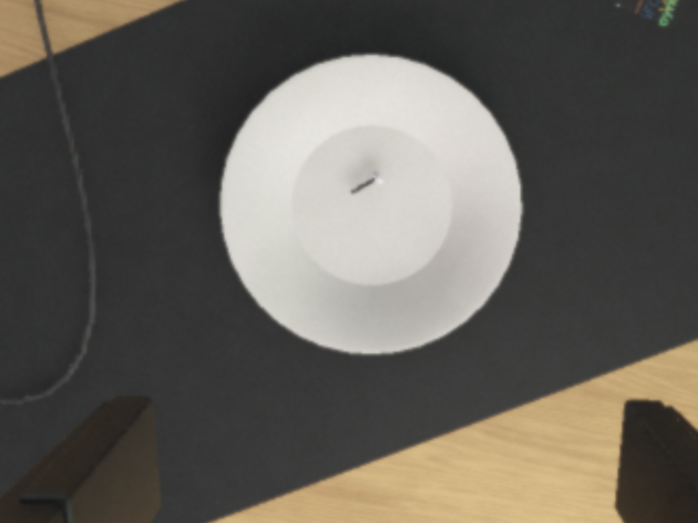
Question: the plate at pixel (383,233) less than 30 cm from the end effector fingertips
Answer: Yes

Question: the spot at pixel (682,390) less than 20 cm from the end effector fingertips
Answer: No

